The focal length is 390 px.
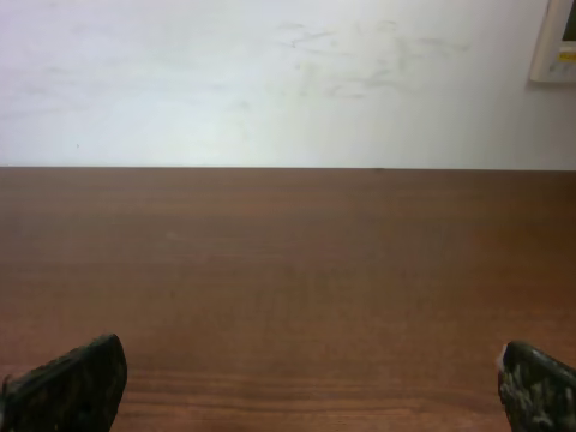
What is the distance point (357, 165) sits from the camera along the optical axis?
2.068 ft

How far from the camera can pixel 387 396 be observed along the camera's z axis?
0.272 m

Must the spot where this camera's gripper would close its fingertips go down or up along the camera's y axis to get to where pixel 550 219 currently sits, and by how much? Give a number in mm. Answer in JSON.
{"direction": "up", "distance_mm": 31}

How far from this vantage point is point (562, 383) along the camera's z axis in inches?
2.70

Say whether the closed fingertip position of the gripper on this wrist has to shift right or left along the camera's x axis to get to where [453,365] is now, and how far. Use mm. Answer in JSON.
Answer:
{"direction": "right", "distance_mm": 122}

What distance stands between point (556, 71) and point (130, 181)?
65.5 centimetres

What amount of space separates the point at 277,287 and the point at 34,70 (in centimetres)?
49.0

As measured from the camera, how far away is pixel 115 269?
0.412m

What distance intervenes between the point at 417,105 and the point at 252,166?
0.275m

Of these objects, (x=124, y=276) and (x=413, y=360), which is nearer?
(x=413, y=360)

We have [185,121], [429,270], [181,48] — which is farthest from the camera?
[185,121]

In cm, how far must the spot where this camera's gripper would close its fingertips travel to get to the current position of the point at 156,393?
23.3

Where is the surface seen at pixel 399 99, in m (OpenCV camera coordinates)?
(0.168, -0.177, 0.576)

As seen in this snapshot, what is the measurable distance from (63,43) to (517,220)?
660 mm

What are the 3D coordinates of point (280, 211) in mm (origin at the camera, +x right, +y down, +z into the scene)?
(-9, -6, 512)

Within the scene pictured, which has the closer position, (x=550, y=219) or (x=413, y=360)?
(x=413, y=360)

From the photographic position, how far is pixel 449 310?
1.132 ft

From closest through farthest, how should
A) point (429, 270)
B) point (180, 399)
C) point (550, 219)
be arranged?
point (180, 399)
point (429, 270)
point (550, 219)

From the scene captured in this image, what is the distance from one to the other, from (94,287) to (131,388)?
13.6 centimetres

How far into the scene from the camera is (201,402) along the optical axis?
0.905 ft

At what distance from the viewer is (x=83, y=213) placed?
518mm

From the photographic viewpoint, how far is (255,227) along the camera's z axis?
47.7 centimetres

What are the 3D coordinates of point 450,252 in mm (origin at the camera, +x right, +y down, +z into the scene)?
(182, 41, 422)

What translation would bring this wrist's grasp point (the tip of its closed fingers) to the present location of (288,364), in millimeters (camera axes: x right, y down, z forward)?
(-6, 80, 206)

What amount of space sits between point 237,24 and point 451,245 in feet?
1.331

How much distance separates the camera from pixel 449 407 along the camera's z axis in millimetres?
262
